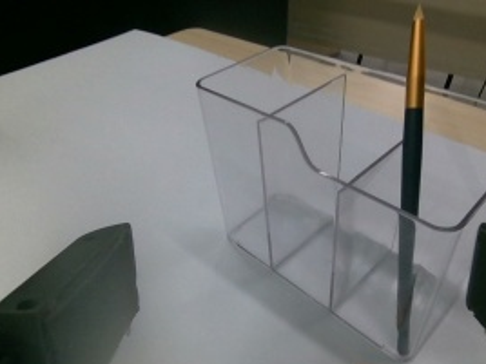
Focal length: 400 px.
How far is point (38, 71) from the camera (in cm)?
47.5
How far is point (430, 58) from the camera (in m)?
1.393
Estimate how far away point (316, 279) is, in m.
0.193
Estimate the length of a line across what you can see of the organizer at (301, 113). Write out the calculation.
True size ≈ 11.1 cm
Opposite edges: (289, 280), (378, 72)
Size in the image = √((378 − 289)² + (280 − 72)²) = 226 px
